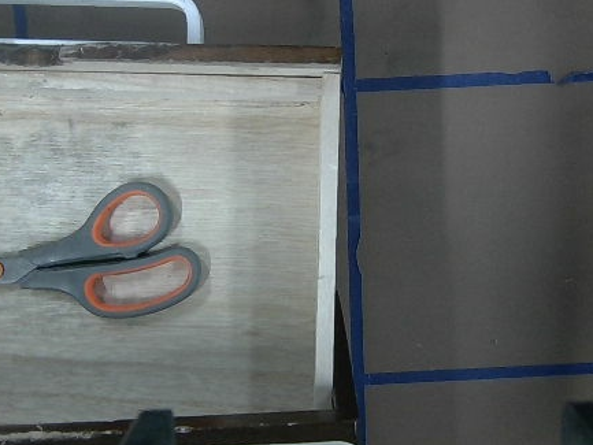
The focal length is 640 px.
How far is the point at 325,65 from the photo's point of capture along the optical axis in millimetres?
309

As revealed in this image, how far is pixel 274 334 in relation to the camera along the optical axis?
0.39 meters

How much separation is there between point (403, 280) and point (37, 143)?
0.28m

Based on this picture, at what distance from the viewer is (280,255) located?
381 millimetres

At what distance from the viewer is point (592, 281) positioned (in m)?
0.50

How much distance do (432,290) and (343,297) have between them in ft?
0.23

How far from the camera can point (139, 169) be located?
379mm

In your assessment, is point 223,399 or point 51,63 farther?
point 223,399

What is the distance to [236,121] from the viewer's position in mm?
374

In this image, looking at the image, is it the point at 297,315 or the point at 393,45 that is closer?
the point at 297,315

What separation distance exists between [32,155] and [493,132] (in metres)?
0.33

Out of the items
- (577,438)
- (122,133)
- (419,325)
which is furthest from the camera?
(419,325)

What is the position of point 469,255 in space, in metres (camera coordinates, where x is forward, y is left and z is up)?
(0.501, -0.136, -0.026)

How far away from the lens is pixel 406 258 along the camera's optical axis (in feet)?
1.65

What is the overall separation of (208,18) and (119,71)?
16.4 centimetres

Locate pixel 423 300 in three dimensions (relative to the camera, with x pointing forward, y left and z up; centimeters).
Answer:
(51.0, -10.2, -6.2)

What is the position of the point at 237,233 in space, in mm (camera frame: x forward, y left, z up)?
(381, 35, -6)

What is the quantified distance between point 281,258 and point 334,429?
11.1 centimetres

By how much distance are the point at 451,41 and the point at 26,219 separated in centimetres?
31.7

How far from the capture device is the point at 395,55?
46.9 cm

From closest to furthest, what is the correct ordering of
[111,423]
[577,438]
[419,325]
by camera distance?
[577,438], [111,423], [419,325]

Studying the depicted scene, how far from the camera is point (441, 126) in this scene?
1.574ft

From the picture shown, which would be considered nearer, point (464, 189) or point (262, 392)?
point (262, 392)
